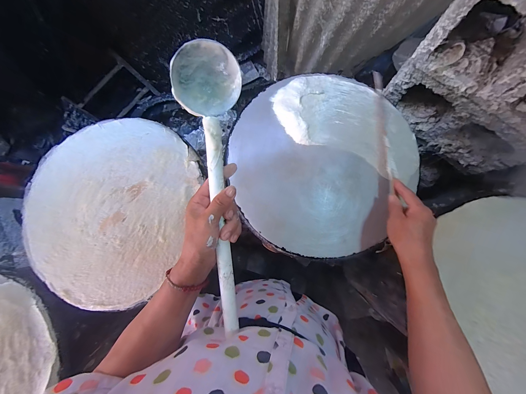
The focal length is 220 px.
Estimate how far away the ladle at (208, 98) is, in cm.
29.7
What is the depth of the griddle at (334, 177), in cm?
44.6
